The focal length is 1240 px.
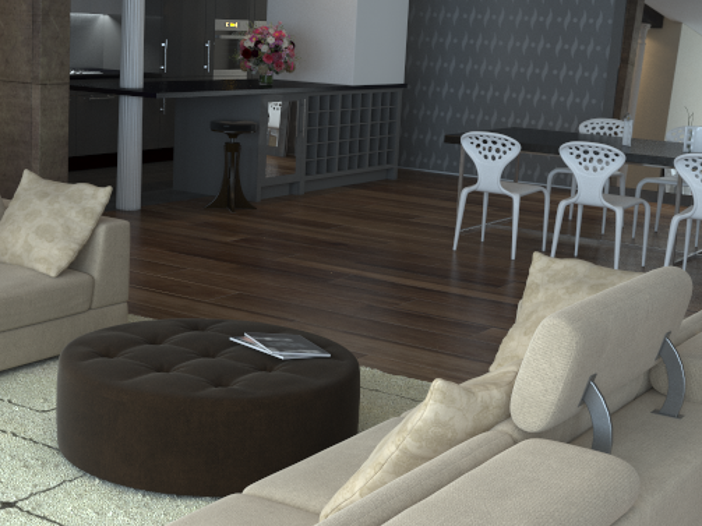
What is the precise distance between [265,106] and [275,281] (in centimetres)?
323

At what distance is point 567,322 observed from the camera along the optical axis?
256 cm

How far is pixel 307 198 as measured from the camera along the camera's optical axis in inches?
415

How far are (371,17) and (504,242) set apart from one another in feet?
10.6

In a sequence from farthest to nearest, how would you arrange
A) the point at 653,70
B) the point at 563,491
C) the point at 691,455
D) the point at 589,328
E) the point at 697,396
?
the point at 653,70
the point at 697,396
the point at 691,455
the point at 589,328
the point at 563,491

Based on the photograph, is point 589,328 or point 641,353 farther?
point 641,353

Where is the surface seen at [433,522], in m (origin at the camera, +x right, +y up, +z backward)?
(0.14, -0.43, -2.10)

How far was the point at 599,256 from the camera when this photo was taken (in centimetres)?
861

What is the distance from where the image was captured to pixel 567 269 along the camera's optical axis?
14.0ft

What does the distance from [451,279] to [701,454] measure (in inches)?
184

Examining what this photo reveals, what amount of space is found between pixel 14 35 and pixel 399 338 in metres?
3.57

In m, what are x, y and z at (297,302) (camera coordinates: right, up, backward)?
(-0.29, -0.21, -6.72)

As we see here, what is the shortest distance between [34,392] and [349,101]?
6.83 metres

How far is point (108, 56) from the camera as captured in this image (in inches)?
497

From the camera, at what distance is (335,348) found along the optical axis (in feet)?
14.7

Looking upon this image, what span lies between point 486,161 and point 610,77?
3794mm

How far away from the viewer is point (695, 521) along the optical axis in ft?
9.43

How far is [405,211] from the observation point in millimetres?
10138

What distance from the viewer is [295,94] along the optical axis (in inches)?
412

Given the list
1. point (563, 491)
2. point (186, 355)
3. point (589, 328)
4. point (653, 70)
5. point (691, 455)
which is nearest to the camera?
point (563, 491)

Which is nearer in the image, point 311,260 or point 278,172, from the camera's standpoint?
point 311,260

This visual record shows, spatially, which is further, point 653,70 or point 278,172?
point 653,70

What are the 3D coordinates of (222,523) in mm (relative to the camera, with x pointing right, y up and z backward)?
(-290, -588, -2797)
